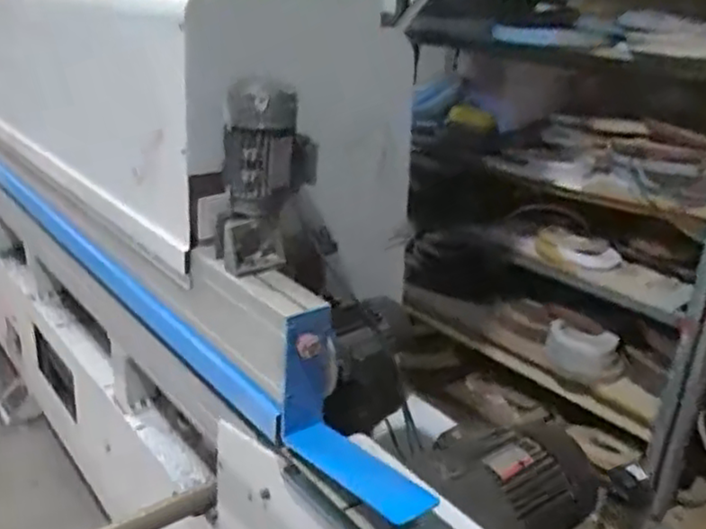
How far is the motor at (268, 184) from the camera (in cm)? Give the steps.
Opposite edges: (268, 78), (254, 273)
Real size ≈ 31.4 cm
Size in the image = √((268 − 254)² + (273 − 78)²) = 196 px
Focal length ≈ 690 px
Depth = focal length × real size / size in the image = 690 × 31.4 / 196 = 110.5 cm
